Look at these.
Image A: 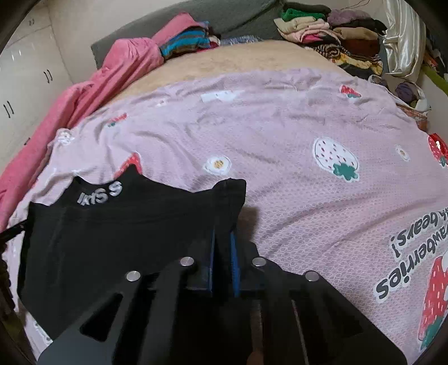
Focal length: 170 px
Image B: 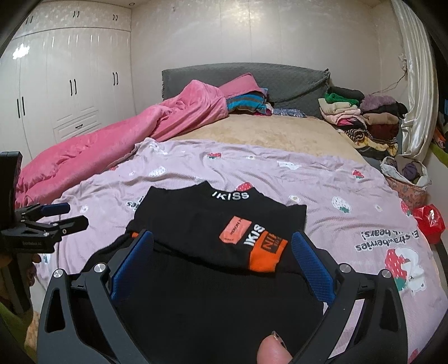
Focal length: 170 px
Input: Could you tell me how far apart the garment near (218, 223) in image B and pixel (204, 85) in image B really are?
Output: Looks like 1498 millimeters.
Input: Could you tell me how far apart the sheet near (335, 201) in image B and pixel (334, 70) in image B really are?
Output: They're about 2147 millimeters apart.
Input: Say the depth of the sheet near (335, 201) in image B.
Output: The depth is 412 millimeters.
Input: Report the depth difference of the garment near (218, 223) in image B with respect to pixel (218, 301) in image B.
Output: Something like 135 millimeters.
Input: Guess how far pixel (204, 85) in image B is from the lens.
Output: Roughly 1438 millimeters from the viewpoint.
